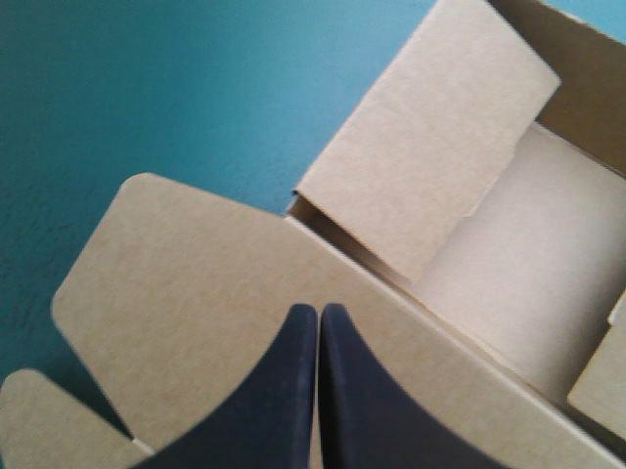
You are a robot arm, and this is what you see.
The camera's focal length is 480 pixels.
depth from camera for the tray @ (519, 234)
Measure in mm.
381 mm

What's the distance from my viewpoint to pixel (437, 439)? Measure in mm.
67 mm

camera distance: pixel (325, 351) less than pixel (132, 146)?
yes

depth of pixel (562, 306)
Measure in mm.
366 mm

Is the distance from the camera to pixel (158, 88) smaller than the distance from the camera to pixel (456, 79)?
no

What's the depth to pixel (582, 195)? Measure in mm.
388 mm

Please compute the straight-line distance between the tray @ (519, 234) and pixel (456, 79). Measure in mm.
158 mm

